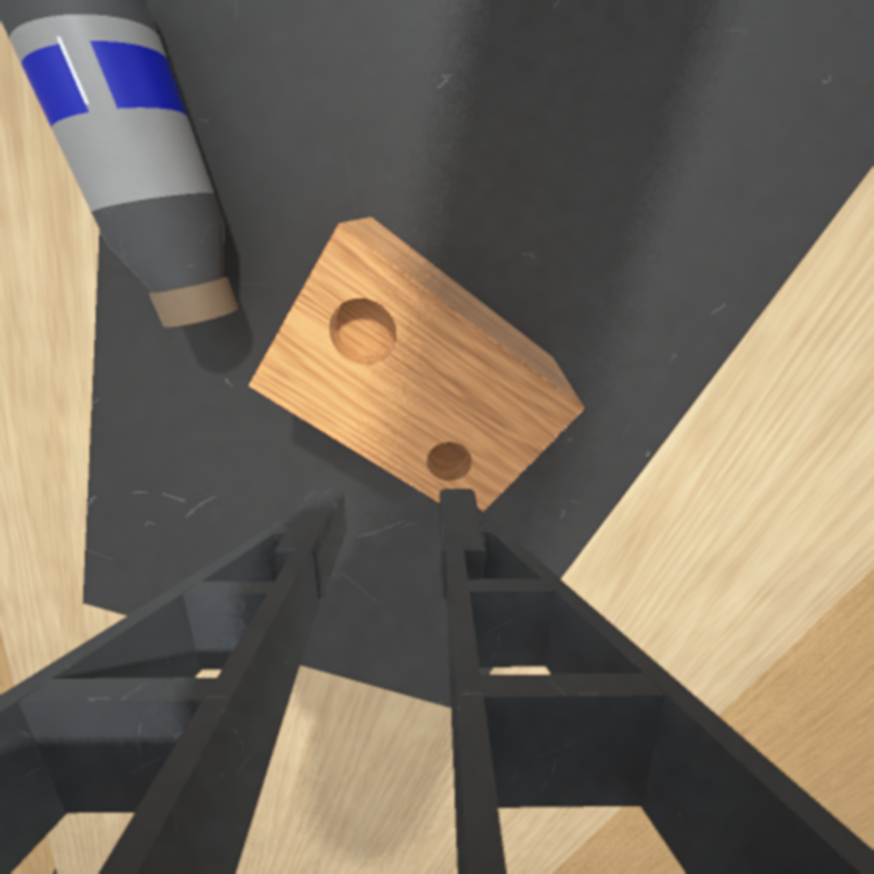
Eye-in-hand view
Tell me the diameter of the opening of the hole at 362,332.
approximately 2.3 cm
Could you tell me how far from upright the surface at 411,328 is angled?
approximately 90°
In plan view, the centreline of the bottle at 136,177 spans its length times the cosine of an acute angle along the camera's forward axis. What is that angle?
approximately 13°
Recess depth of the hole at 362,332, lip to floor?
approximately 1.0 cm
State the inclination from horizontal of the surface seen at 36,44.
approximately 10°
